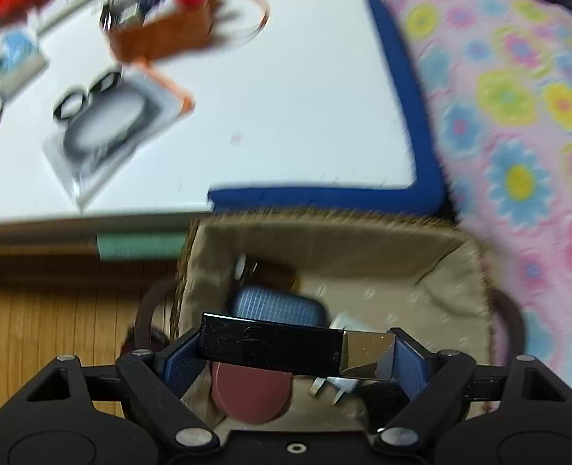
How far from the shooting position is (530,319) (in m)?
0.21

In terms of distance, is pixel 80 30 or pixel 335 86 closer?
pixel 335 86

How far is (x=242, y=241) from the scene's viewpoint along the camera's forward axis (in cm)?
27.5

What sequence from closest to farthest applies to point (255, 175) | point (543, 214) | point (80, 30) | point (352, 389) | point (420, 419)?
point (420, 419) < point (543, 214) < point (352, 389) < point (255, 175) < point (80, 30)

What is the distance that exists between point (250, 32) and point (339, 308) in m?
0.35

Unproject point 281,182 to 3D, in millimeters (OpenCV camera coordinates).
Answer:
(-4, -45, 308)

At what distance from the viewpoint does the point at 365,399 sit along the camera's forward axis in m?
0.25

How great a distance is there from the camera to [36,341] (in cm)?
52.5

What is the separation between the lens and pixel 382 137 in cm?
32.6

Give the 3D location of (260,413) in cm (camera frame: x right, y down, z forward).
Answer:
(-2.1, 14.0, 24.5)

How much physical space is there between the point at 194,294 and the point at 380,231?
144 millimetres

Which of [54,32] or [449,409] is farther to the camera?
[54,32]

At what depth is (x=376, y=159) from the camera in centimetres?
31.7

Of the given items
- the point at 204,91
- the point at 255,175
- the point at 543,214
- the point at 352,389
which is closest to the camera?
the point at 543,214

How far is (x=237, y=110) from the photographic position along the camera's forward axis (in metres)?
0.34

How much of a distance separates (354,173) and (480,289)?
149mm

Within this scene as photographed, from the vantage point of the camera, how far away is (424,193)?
29.8 cm

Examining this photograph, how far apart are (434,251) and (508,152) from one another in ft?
0.35

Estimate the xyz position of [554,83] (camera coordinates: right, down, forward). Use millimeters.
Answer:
(265, -156, 250)

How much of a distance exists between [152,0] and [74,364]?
41.6cm

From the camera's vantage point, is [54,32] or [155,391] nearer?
[155,391]

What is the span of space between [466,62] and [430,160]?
0.375ft

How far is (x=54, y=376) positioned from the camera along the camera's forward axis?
0.253ft
